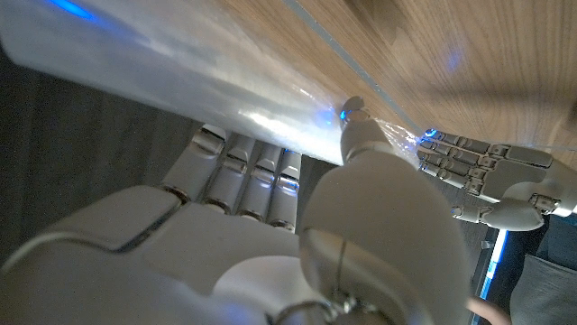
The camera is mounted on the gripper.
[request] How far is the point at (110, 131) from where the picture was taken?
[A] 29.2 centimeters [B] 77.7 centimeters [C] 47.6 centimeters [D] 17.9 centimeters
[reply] [C]
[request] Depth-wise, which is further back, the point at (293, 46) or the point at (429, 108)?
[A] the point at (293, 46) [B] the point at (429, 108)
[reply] [B]
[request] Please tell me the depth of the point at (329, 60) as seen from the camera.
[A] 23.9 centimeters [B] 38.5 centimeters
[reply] [B]
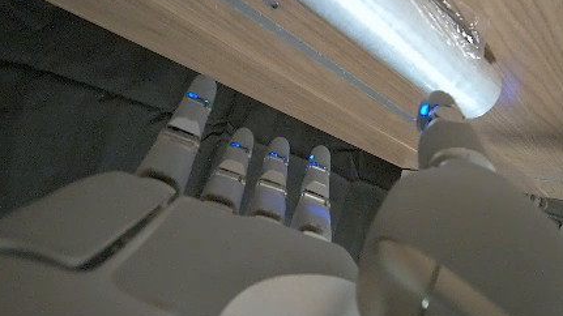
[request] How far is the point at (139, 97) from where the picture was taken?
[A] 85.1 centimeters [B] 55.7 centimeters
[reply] [B]
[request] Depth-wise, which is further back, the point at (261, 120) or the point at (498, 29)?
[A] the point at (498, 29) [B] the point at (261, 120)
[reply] [B]
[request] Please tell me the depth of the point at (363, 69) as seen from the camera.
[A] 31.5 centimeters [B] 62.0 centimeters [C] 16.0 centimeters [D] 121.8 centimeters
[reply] [A]
